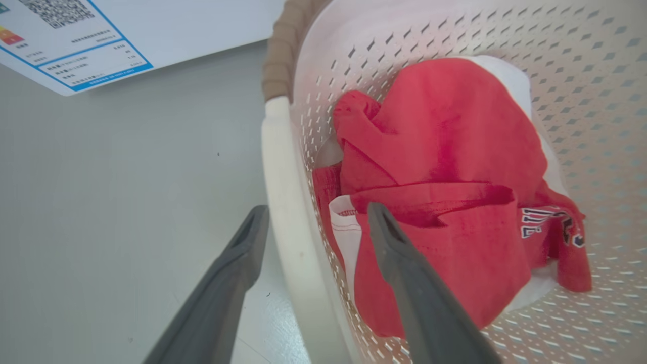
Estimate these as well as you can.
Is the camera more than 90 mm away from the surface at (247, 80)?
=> yes
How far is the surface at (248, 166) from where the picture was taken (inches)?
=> 9.0
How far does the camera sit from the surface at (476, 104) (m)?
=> 0.167
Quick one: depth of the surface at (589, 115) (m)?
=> 0.202
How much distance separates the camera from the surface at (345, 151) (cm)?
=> 17.2
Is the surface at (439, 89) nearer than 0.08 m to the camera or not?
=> no
